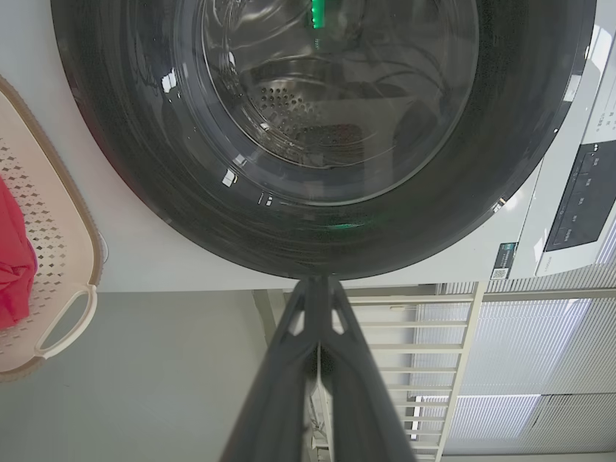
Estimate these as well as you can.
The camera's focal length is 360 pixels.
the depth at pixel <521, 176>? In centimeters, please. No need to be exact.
roughly 39cm

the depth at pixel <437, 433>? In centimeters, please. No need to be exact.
roughly 228cm

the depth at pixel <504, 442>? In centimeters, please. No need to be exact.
roughly 251cm

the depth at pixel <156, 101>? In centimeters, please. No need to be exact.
roughly 40cm

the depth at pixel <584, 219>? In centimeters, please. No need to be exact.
roughly 48cm

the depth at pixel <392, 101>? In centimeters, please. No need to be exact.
roughly 42cm

